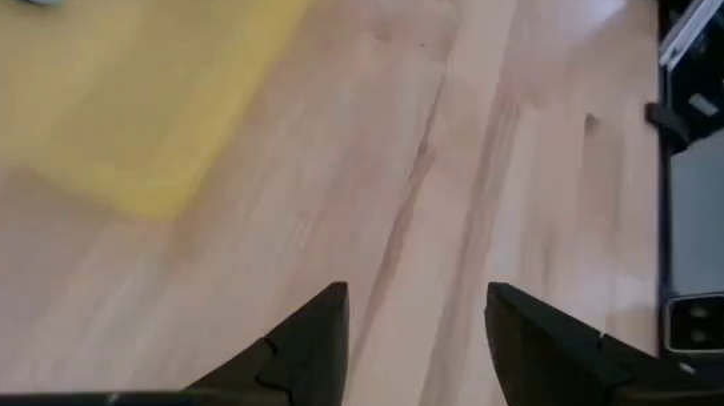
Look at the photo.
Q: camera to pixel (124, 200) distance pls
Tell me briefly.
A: Somewhere near 8.5 inches.
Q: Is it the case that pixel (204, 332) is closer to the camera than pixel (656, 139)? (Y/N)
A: Y
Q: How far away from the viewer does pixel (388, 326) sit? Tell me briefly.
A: Pixel (388, 326) sits about 9.5 inches away.
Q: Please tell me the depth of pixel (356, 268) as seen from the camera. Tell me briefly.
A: Roughly 9.8 inches from the viewpoint.
